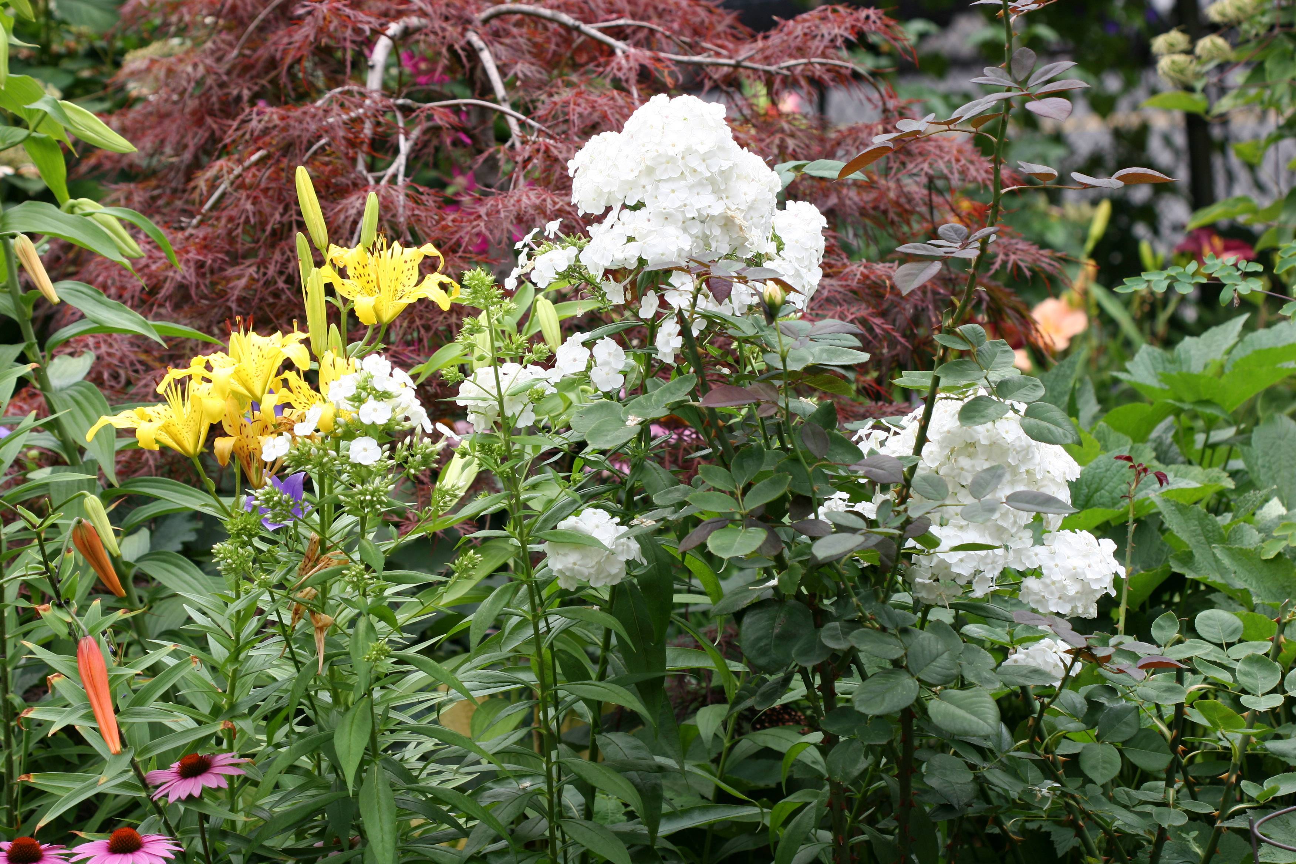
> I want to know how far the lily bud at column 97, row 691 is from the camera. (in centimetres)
97.4cm.
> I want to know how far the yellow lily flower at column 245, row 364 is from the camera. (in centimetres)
98.0cm.
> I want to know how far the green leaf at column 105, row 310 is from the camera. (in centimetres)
121.3cm.
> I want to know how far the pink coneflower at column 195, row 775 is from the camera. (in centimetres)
100.7cm.
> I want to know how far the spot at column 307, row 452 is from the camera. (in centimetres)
95.7cm.
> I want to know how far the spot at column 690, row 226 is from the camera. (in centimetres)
95.9cm.
